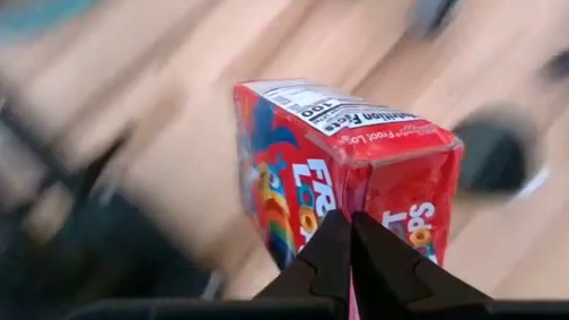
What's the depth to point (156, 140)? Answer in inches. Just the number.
12.3
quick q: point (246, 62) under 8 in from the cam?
no
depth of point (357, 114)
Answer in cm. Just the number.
13.0
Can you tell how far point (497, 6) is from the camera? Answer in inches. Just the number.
12.0
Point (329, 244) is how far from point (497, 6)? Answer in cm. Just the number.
32.3
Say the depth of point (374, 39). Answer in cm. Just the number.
31.0
